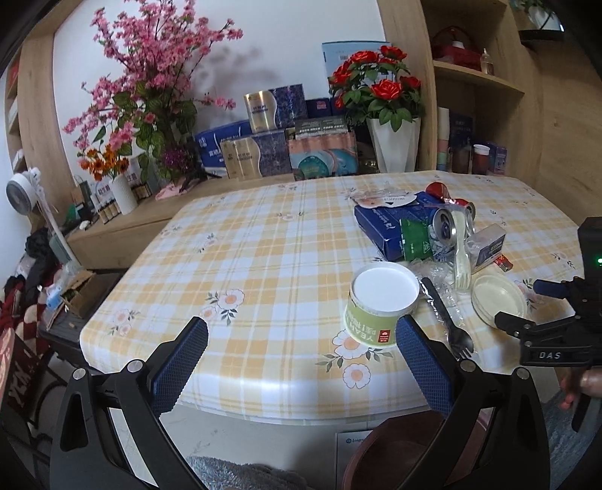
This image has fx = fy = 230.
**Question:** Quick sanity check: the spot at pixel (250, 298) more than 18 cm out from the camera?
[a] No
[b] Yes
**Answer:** b

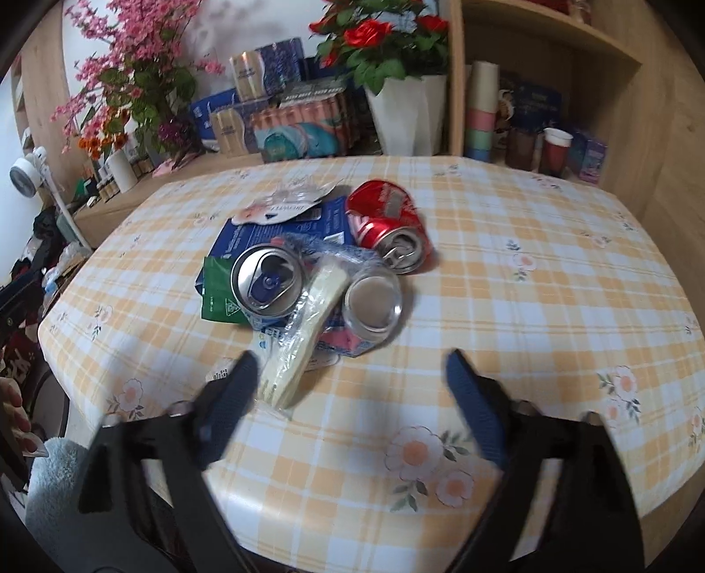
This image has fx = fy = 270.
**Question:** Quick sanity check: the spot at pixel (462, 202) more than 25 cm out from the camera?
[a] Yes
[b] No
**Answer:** a

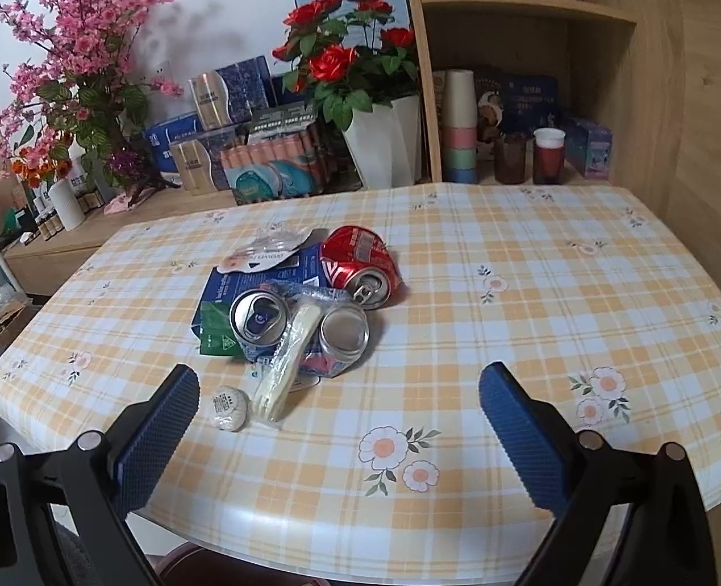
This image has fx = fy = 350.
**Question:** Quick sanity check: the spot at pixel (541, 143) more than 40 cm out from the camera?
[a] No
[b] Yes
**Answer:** b

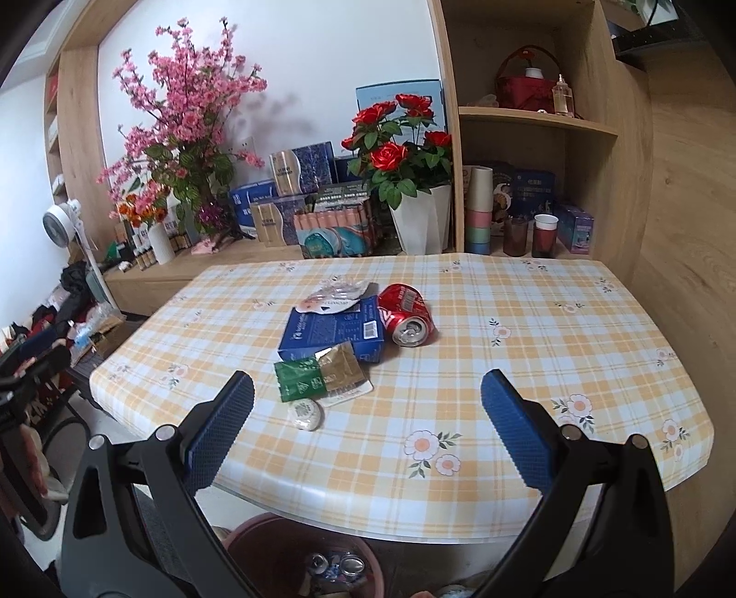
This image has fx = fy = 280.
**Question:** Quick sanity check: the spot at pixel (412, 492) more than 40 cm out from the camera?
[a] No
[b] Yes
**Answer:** a

